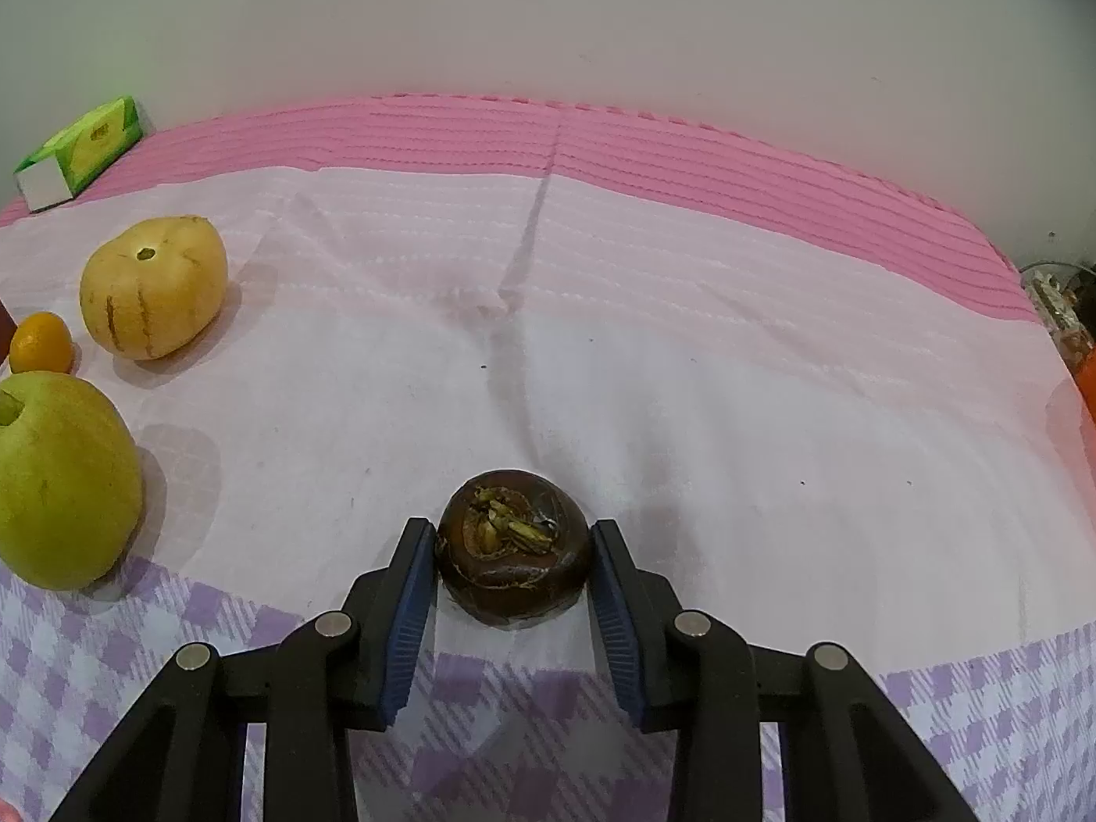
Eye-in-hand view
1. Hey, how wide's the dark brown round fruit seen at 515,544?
Approximately 3.6 centimetres.
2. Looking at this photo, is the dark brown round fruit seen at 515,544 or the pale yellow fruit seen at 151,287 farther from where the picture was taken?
That's the pale yellow fruit.
